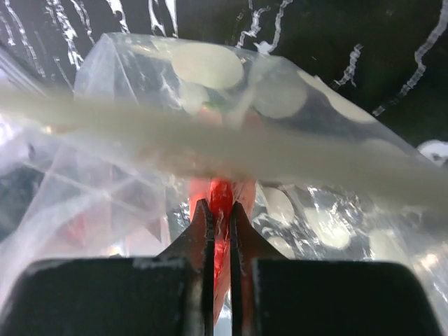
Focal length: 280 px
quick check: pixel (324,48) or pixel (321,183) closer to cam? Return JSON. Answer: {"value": "pixel (324,48)"}
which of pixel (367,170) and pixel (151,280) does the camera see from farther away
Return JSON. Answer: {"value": "pixel (367,170)"}
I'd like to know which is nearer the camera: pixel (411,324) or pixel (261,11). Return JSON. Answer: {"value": "pixel (411,324)"}
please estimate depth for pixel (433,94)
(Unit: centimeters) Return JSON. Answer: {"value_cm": 9.8}
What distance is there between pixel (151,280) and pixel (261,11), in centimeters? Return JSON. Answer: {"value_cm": 12.5}
